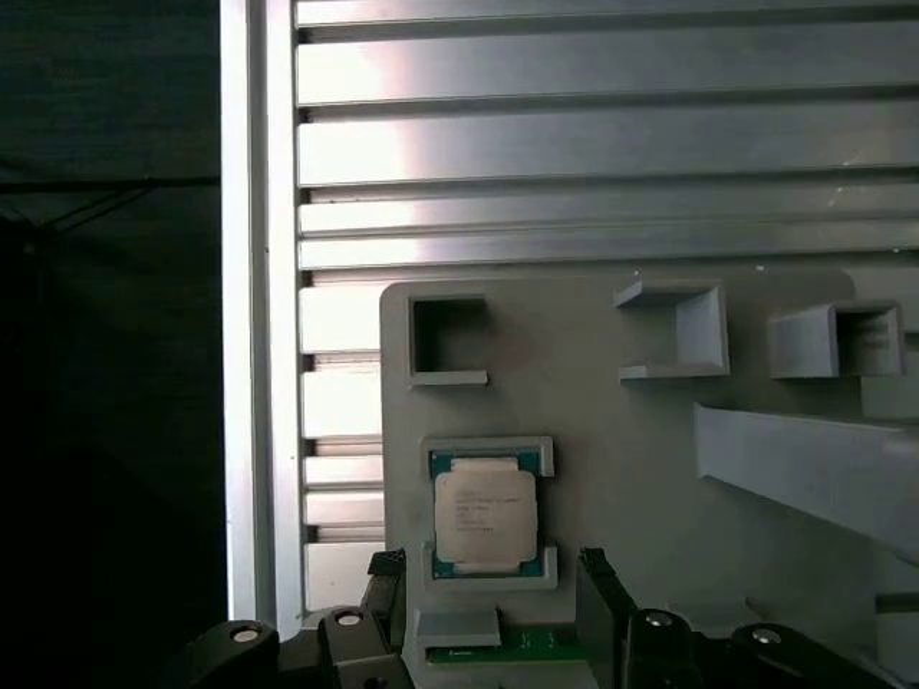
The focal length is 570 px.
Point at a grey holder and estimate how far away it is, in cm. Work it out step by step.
Location: (837, 338)
Endpoints: (835, 302), (837, 376)
Size in the image = √((837 - 835)² + (376 - 302)²) = 74 px
True size ≈ 2.9 cm
Distance from the camera = focal length · true size / size in the image = 570 · 2.9 / 74 = 22.3 cm
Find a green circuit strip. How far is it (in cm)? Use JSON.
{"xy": [537, 642], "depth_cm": 24.1}
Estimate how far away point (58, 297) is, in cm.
113.5
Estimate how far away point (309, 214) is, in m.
0.27
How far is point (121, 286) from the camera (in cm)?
113.6
